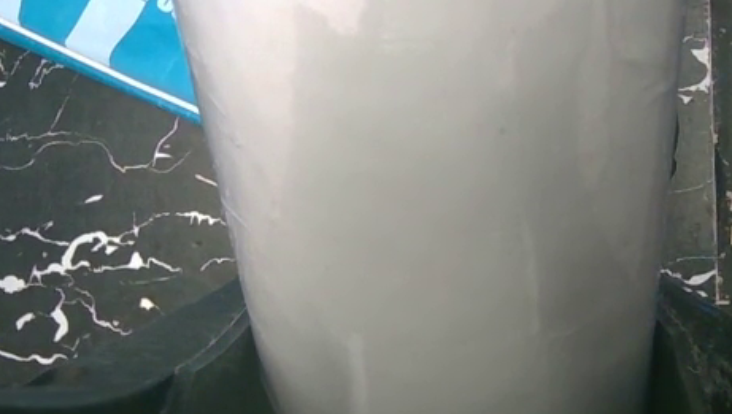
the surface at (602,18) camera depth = 6.6 cm
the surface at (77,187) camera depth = 36.5 cm
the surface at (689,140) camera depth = 26.7 cm
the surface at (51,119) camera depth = 37.3 cm
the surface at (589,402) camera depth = 8.5 cm
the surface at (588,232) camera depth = 7.5 cm
